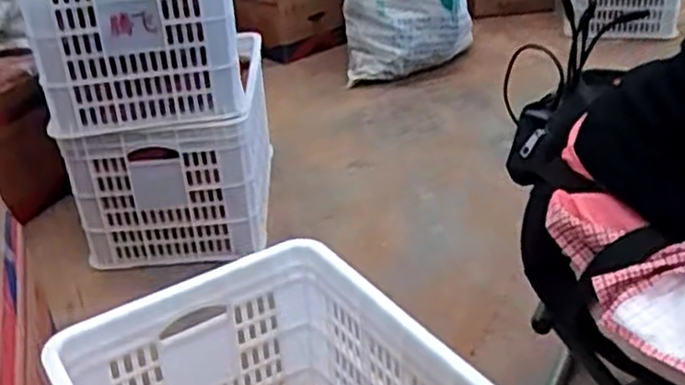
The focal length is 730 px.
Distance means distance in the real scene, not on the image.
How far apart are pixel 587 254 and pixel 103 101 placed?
878mm

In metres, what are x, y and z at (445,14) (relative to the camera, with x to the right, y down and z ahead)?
(0.318, -0.552, 2.267)

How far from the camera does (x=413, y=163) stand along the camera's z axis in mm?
1811

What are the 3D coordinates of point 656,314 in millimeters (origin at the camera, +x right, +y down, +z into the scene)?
(272, 106, 633)

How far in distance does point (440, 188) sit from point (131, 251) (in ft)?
2.25

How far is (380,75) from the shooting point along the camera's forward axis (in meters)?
2.31

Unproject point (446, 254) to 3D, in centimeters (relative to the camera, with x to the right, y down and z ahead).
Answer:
(20.9, 12.6, 147.8)

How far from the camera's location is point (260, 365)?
1.03 m

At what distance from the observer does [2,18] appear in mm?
2160

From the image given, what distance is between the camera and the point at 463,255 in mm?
1463

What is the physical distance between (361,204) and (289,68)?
971 millimetres

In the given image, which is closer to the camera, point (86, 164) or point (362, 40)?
point (86, 164)

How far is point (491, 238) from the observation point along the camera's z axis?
1.45 meters

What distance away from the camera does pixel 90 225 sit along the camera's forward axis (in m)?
1.43

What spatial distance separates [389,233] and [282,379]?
529 mm

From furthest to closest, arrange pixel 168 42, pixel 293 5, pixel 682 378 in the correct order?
1. pixel 293 5
2. pixel 168 42
3. pixel 682 378

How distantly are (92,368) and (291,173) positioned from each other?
3.226ft

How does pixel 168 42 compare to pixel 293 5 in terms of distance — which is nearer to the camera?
pixel 168 42

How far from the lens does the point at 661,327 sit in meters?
0.62

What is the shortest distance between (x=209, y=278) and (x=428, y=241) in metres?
0.67

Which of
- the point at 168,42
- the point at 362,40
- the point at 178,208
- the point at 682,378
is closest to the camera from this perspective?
the point at 682,378

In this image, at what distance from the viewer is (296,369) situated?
1.06 m

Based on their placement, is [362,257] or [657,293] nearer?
[657,293]
